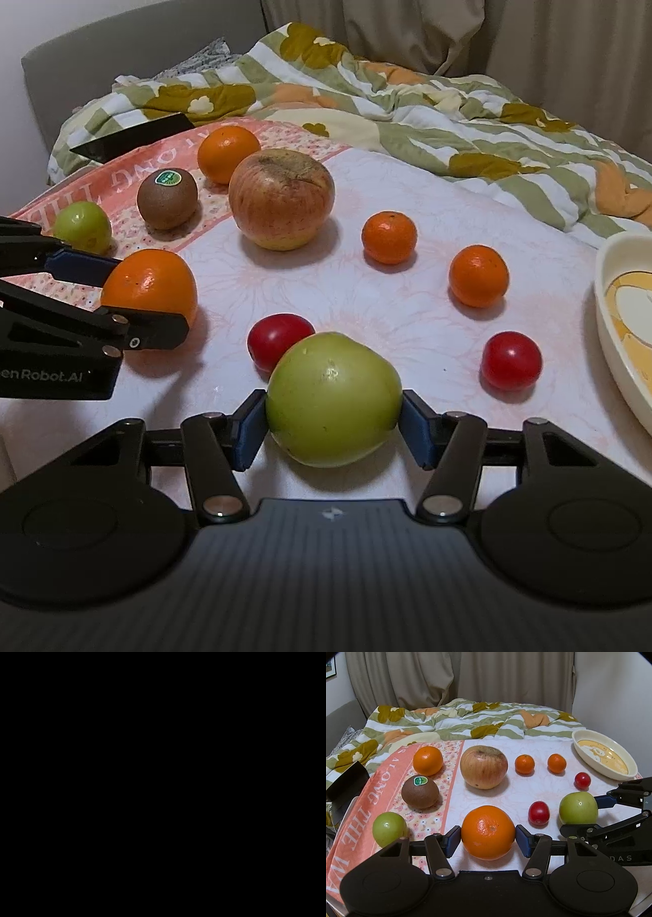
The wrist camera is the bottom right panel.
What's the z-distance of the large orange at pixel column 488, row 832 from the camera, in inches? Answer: 5.0 inches
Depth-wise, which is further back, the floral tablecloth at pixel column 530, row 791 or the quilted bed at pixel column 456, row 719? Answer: The quilted bed
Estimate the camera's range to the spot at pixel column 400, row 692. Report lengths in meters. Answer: 0.963 meters
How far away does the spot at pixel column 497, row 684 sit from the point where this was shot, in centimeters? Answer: 112.7 centimeters
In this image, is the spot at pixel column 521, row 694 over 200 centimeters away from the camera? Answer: No
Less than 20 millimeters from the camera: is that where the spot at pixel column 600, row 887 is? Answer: No
